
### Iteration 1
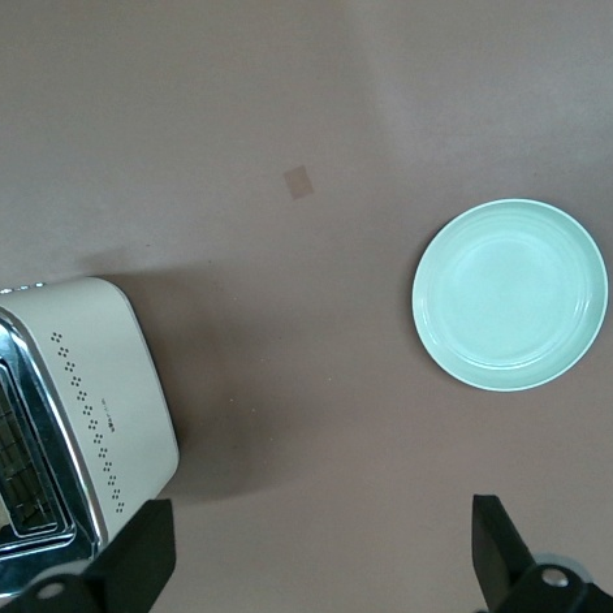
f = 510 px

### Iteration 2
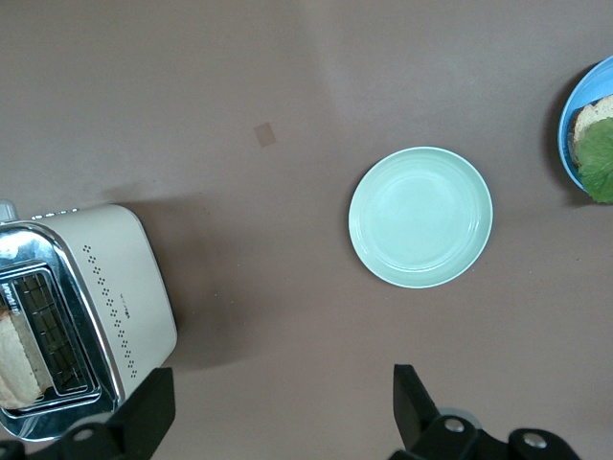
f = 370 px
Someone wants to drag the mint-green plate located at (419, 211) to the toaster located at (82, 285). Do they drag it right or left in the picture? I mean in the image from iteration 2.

Left.

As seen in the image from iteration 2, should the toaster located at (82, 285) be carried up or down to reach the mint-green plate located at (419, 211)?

Up.

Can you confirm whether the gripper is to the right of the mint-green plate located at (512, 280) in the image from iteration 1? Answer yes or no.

No.

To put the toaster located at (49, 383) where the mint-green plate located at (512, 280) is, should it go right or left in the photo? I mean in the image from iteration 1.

Right.

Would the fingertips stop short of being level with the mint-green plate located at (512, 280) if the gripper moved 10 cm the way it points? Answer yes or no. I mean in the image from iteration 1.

Yes.

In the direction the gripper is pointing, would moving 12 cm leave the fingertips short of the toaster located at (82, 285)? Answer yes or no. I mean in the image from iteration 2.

Yes.

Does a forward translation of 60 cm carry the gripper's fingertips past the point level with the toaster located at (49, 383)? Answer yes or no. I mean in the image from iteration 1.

Yes.

